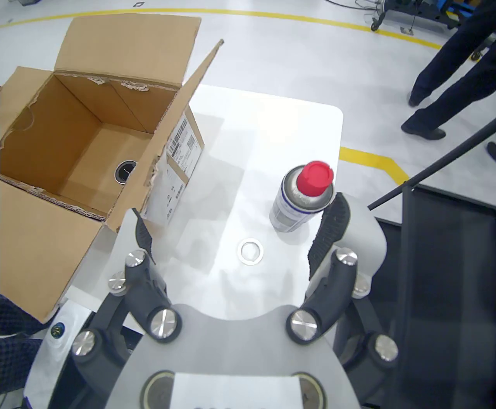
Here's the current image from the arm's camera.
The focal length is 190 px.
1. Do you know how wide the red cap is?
4.0 cm
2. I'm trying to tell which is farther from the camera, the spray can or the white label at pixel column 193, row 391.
The spray can
